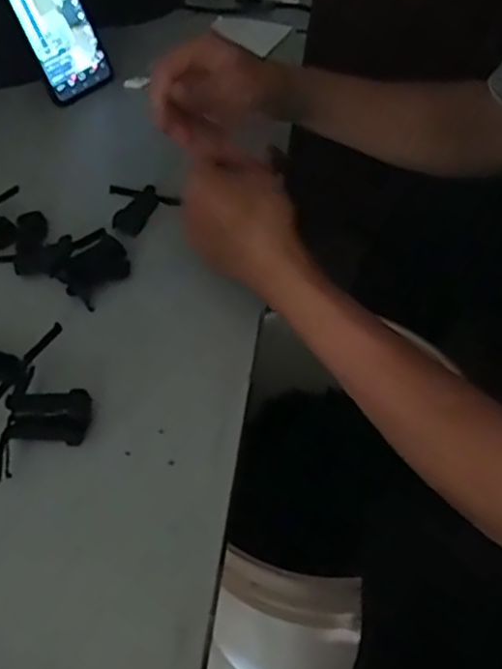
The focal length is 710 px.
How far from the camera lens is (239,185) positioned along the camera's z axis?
1.426ft

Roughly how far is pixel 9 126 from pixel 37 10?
14.2 cm

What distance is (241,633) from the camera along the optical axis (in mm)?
773

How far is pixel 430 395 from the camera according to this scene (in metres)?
0.393

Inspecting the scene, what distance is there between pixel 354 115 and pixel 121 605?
421 mm

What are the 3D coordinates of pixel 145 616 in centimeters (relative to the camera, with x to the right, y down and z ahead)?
(-5.3, 14.0, 36.1)

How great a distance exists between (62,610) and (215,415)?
13.4cm

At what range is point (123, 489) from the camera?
1.329 feet

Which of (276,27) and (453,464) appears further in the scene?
(276,27)

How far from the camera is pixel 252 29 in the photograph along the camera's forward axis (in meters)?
0.828

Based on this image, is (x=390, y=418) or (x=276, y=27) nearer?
(x=390, y=418)

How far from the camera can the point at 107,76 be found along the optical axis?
2.395 ft

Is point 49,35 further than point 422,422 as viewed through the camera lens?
Yes

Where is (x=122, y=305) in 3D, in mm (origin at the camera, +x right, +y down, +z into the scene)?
(-90, -21, 493)

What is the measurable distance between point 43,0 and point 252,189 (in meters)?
0.396

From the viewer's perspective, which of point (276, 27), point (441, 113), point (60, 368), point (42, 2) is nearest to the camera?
point (60, 368)

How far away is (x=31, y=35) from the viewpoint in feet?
2.196

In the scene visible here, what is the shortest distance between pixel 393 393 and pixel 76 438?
185 millimetres

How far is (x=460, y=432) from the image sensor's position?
385 millimetres

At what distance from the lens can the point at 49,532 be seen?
38.9 cm

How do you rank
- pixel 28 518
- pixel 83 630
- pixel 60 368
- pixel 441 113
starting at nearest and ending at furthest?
pixel 83 630, pixel 28 518, pixel 60 368, pixel 441 113

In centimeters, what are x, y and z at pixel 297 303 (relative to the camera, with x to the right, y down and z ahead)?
(2.7, -1.8, 41.5)

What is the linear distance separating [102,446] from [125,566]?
0.245 ft
